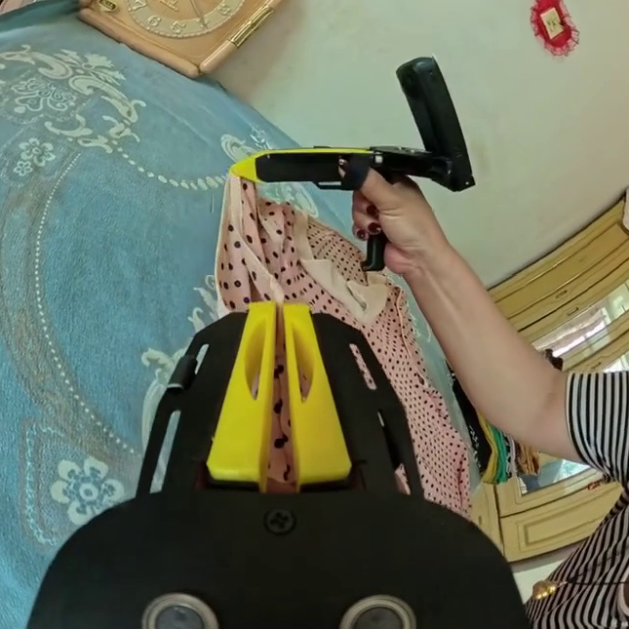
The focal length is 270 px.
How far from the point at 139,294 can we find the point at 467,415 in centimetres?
78.4

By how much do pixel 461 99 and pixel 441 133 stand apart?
72.7 cm

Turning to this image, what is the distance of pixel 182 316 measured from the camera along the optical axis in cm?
17.9

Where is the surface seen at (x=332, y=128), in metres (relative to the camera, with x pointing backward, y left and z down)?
(-0.649, -0.061, -0.506)

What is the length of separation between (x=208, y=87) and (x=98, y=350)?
570 mm

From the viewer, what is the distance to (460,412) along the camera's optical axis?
0.654 meters

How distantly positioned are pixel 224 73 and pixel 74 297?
25.53 inches

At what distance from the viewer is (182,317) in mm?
179

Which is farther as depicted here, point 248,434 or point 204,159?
point 204,159

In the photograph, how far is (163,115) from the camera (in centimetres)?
26.8

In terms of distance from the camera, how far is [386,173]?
228 millimetres

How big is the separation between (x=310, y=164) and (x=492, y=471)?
77.7 centimetres

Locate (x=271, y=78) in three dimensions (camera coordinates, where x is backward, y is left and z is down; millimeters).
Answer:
(-502, 83, -562)

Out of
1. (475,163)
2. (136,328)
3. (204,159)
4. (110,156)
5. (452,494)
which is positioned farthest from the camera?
(475,163)

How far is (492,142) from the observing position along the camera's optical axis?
2.458 feet

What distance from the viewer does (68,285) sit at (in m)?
0.119

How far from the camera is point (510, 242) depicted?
1.268m

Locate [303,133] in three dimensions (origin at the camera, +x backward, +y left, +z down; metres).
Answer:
(-0.646, 0.017, -0.488)

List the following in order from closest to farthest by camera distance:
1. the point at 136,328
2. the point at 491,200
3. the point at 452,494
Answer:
the point at 136,328 < the point at 452,494 < the point at 491,200

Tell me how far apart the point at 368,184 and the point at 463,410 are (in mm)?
682

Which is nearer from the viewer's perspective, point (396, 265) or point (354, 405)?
point (354, 405)

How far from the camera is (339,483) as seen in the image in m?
0.062

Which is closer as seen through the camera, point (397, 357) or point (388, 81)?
point (397, 357)
